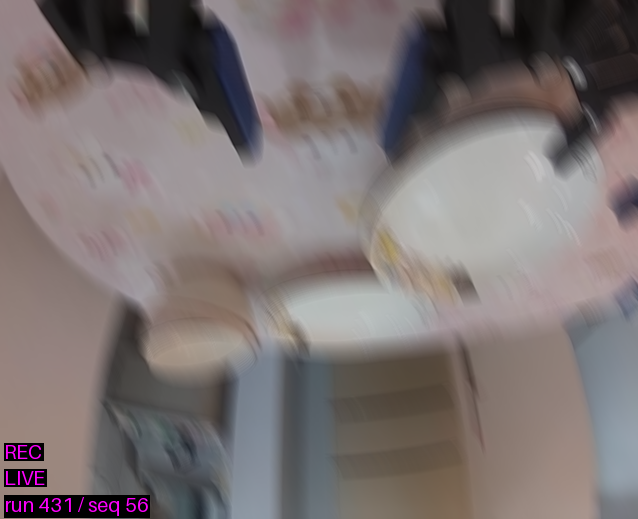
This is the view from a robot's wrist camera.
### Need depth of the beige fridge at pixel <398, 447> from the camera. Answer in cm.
106.5

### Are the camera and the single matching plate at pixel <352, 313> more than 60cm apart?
no

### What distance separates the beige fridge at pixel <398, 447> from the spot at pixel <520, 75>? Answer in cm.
126.9

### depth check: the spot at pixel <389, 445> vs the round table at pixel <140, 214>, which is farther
spot at pixel <389, 445>

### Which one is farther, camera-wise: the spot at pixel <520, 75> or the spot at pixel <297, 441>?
spot at pixel <297, 441>

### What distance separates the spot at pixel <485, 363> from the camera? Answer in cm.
154.3

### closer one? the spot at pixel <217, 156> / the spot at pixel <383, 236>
spot at pixel <217, 156>

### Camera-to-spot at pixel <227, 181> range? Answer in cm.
22.9

